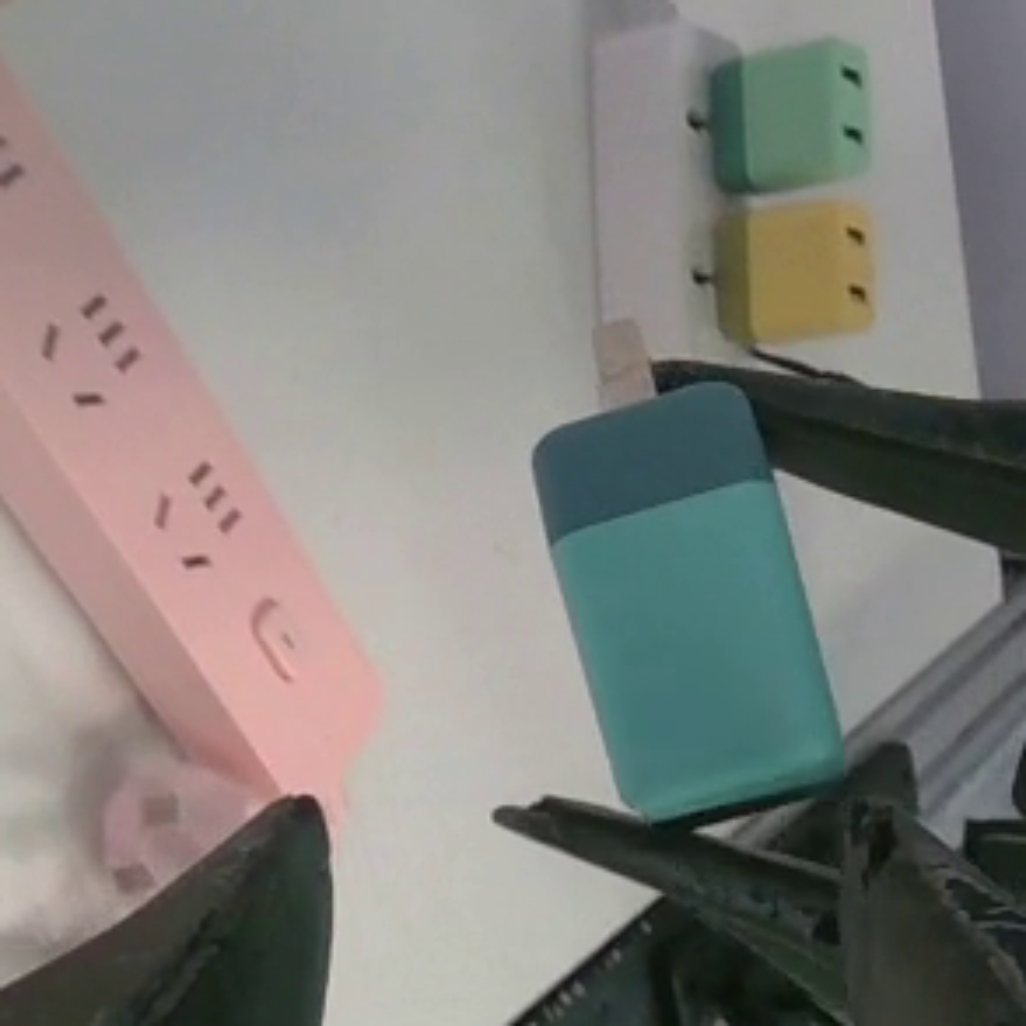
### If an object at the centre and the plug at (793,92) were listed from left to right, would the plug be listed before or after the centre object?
after

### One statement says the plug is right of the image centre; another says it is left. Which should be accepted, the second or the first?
the first

